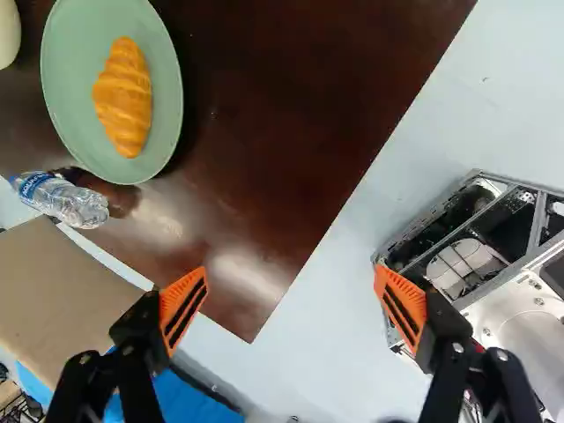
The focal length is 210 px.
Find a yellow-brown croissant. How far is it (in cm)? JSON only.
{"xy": [122, 87], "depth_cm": 24.8}
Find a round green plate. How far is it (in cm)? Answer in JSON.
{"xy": [83, 28], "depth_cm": 26.5}
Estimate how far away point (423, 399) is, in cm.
129.6
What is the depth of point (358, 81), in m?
0.221
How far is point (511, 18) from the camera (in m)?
0.660
